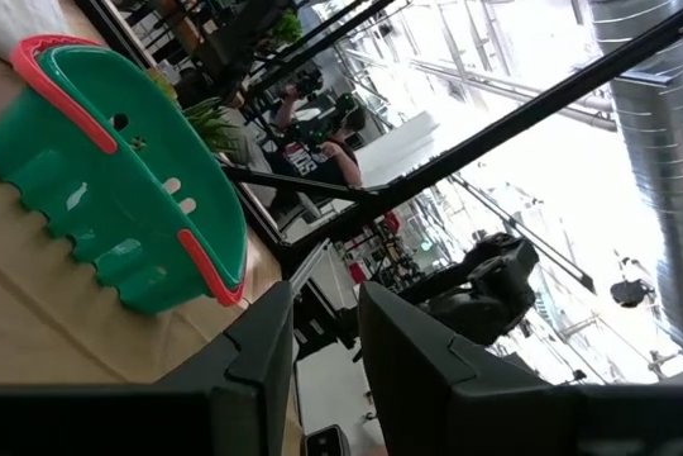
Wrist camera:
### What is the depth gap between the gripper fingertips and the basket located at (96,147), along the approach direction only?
I'd say 0.16 metres.

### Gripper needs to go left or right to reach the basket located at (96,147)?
Confirmed: left.

